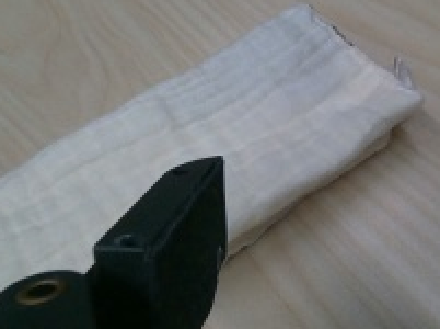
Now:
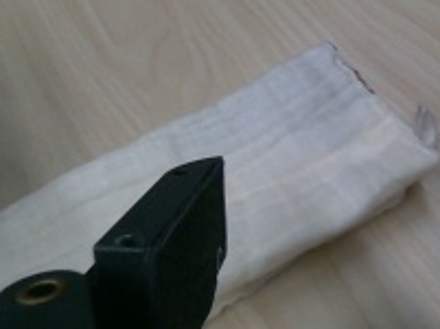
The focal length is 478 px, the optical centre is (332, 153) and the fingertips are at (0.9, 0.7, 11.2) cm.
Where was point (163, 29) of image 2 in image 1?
[53, 34]
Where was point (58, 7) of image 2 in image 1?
out of view
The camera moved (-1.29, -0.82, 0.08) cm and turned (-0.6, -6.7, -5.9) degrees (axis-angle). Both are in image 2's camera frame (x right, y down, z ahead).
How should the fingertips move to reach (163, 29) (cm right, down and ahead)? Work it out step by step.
Match in image 1: (53, 34)
Lens distortion: small
With the camera's turn undone = (53, 34) rotated by (0.6, 6.7, 5.9) degrees = (136, 12)
Disparity in x = 136 - 163 = -27 px
Pixels from centre = 136 - 332 = -196 px
Depth = (focal length · move right - pixels from centre · move ahead) / disparity = (478 · (-1.29) - (-196) · 0.08) / (-27) = (-616.62 - (-15.68)) / (-27) = -600.94 / (-27) = 22.3 cm
Right of the camera = (x - centre x) · depth / focal length = (163 - 332) · 22.3 / 478 = -7.9 cm
Down from the camera = (y - centre y) · depth / focal length = (29 - 153) · 22.3 / 478 = -5.8 cm
Offset = (right, down, depth) - fingertips = (-7.9, -5.8, 22.3) - (0.9, 0.7, 11.2) = (-8.8, -6.5, 11.1) cm
Between the fingers? no
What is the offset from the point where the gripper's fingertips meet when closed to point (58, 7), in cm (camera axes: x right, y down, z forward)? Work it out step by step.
Match in image 1: out of view, so can't triangulate
Depth by eye ≈ 23.1 cm
Right of the camera ≈ -13.4 cm
Down from the camera ≈ -7.1 cm
Offset = (right, down, depth) - fingertips = (-13.4, -7.1, 23.1) - (0.9, 0.7, 11.2) = (-14.3, -7.8, 11.9) cm
Between the fingers? no
